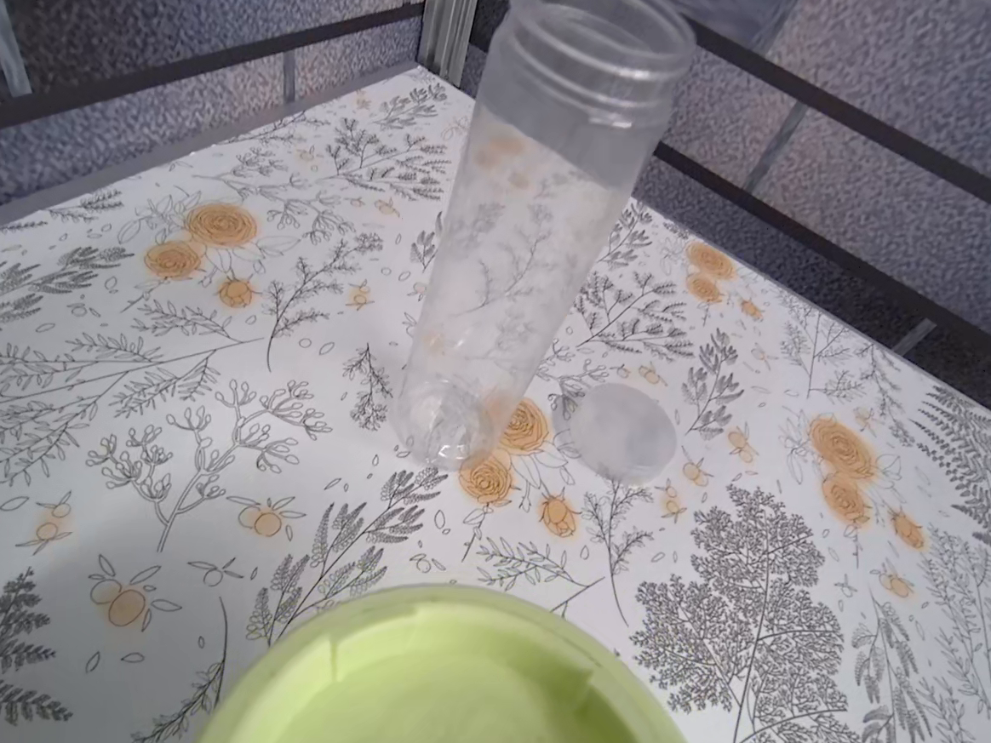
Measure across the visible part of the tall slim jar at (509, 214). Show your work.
True size ≈ 5.3 cm
Edge pixels: (451, 193), (602, 248)
Apparent size = √((602 - 451)² + (248 - 193)²) = 161 px
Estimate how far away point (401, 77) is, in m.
0.508
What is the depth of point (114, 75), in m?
0.351
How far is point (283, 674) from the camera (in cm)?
8.4
